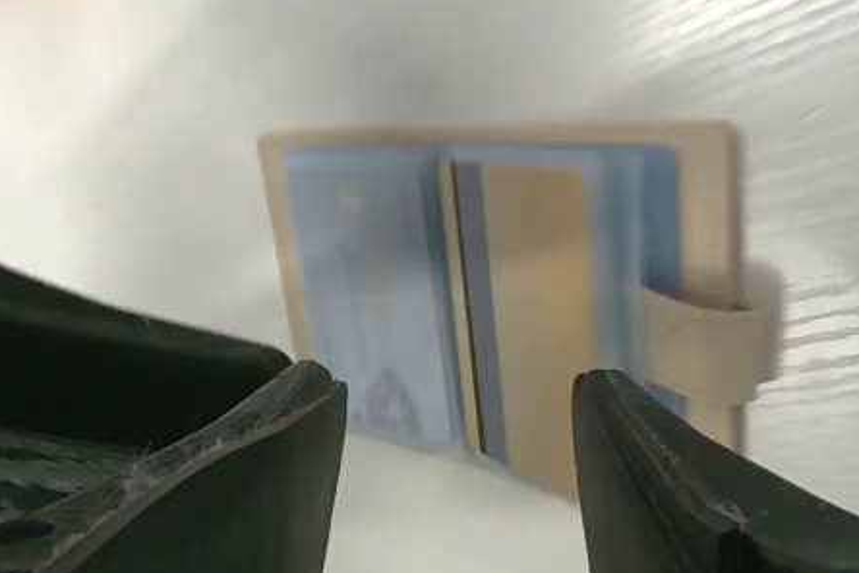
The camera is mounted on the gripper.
Input: Where does the small tan bifold card holder at (x=370, y=271) sit laterally compared with the fingertips, in centimeters?
Output: left: 2.8 cm
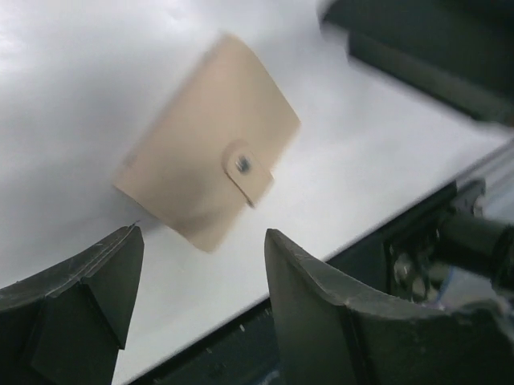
Input: Where does the dark rail at (x=381, y=241) sit laterally compared with the fingertips, in centimeters?
Output: right: 16.6 cm
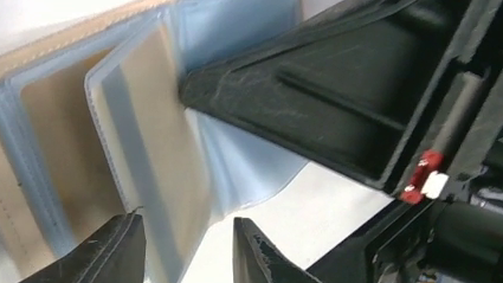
Input: Where does the tan credit card at (x=149, y=122) sit laterally compared with the fingertips, in centimeters?
Output: left: 1.5 cm
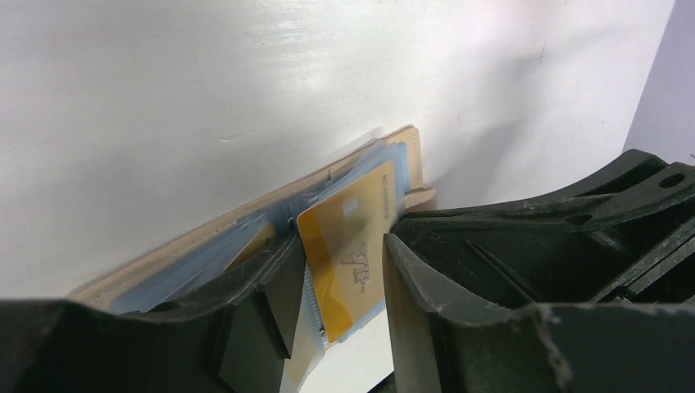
Input: Where does the gold card at (x=348, y=218) sit laterally compared with the fingertips, in centimeters?
Output: right: 0.3 cm
